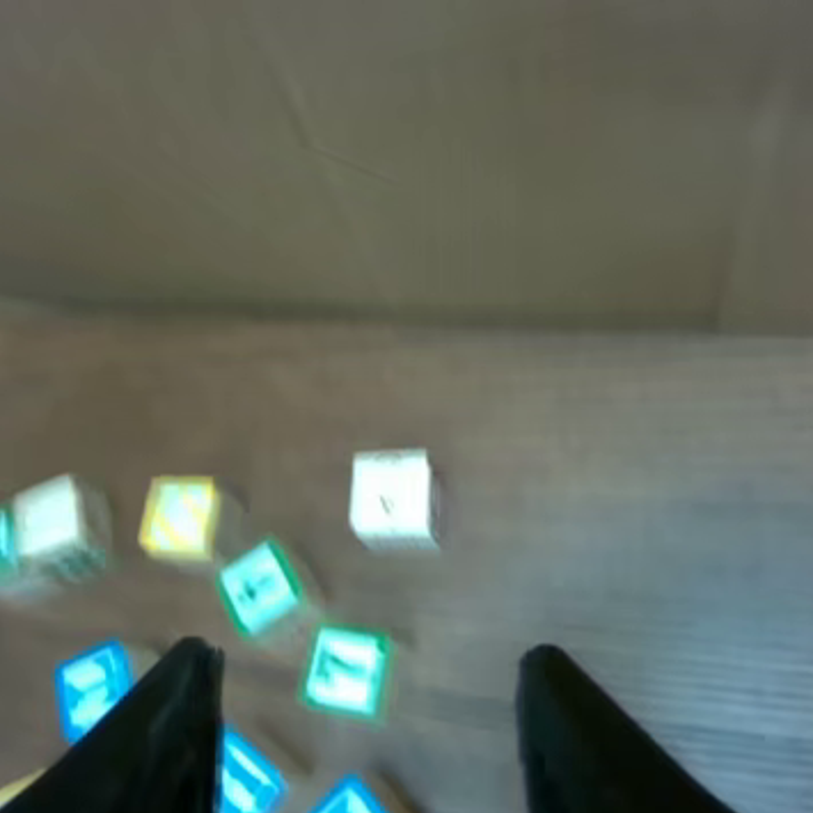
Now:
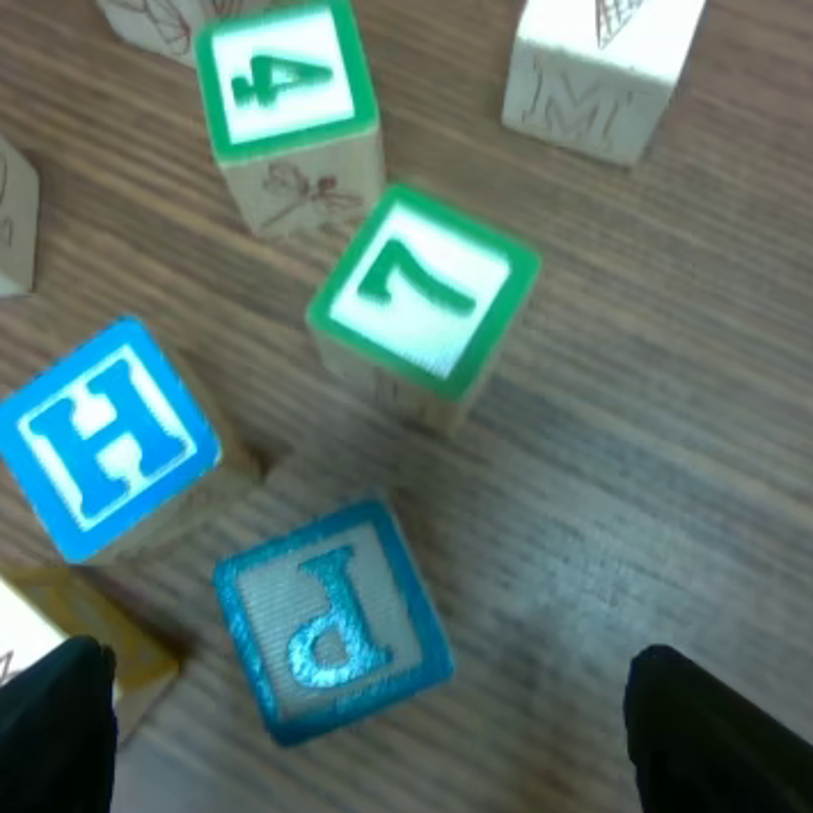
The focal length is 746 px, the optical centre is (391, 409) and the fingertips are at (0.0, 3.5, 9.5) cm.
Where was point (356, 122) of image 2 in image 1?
[294, 599]
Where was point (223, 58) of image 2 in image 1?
[228, 585]
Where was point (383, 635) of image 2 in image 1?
out of view
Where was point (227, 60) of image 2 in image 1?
[230, 587]
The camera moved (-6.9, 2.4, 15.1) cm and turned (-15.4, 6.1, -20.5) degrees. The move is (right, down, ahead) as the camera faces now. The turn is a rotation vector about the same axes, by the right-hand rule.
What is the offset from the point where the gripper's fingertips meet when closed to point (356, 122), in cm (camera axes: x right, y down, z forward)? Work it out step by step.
Match in image 1: (294, 599)
Lens distortion: small
Corrected for the turn = (294, 599) rotated by (15.4, -6.1, 20.5) degrees = (191, 341)
Shift in y = 341 − 122 = 219 px
Pixels from centre = 341 − 409 = -68 px
Depth = (focal length × move down − pixels from centre × move ahead) / shift = (746 × 2.4 − (-68) × 15.1) / 219 = (1790.4 − (-1026.8)) / 219 = 2817.2 / 219 = 12.9 cm
Right of the camera = (x − centre x) × depth / focal length = (356 − 391) × 12.9 / 746 = -0.6 cm
Down from the camera = (y − centre y) × depth / focal length = (122 − 409) × 12.9 / 746 = -5.0 cm
From the fingertips = (right, down, depth) − fingertips = (-0.6, -5.0, 12.9) − (0.0, 3.5, 9.5) = (-0.6, -8.5, 3.4) cm
Between the fingers? no
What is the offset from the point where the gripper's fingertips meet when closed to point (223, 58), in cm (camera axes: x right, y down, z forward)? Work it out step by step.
Match in image 1: (228, 585)
Lens distortion: small
Corrected for the turn = (228, 585) rotated by (15.4, -6.1, 20.5) degrees = (130, 304)
Shift in y = 304 − 58 = 246 px
Pixels from centre = 304 − 409 = -105 px
Depth = (focal length × move down − pixels from centre × move ahead) / shift = (746 × 2.4 − (-105) × 15.1) / 246 = (1790.4 − (-1585.5)) / 246 = 3375.9 / 246 = 13.7 cm
Right of the camera = (x − centre x) × depth / focal length = (223 − 391) × 13.7 / 746 = -3.1 cm
Down from the camera = (y − centre y) × depth / focal length = (58 − 409) × 13.7 / 746 = -6.4 cm
From the fingertips = (right, down, depth) − fingertips = (-3.1, -6.4, 13.7) − (0.0, 3.5, 9.5) = (-3.1, -9.9, 4.2) cm
Between the fingers? no
